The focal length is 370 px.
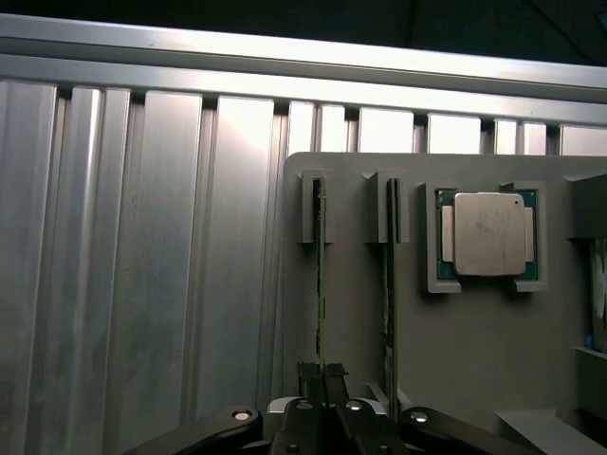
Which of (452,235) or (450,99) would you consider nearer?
(452,235)

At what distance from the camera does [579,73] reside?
220mm

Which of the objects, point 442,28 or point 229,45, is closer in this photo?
point 229,45

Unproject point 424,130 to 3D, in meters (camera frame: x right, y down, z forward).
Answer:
(0.070, -0.059, 0.215)

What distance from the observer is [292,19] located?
3.548 feet

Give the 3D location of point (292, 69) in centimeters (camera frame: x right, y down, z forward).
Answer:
(-0.6, -9.3, 21.3)

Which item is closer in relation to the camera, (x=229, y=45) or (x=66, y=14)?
(x=229, y=45)

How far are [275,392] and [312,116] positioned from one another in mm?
154

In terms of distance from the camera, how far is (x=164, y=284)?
7.92 inches

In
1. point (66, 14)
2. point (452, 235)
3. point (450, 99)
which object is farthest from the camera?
point (66, 14)

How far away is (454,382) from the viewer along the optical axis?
0.200 metres

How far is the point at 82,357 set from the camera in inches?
7.76

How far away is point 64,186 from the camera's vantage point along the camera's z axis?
20.1 cm

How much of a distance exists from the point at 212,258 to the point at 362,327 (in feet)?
0.291

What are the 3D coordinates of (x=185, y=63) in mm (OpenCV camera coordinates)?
(-66, -94, 209)

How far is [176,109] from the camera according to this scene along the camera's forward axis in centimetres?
20.6

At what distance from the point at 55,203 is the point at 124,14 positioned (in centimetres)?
110.9

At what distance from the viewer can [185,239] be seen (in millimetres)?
203

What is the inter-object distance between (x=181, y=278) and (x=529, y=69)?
23.5cm

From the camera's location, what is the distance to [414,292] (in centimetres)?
20.0

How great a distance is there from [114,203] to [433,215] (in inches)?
6.74

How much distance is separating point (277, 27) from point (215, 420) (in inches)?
46.13

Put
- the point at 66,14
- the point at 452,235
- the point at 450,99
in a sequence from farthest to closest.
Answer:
the point at 66,14 > the point at 450,99 > the point at 452,235
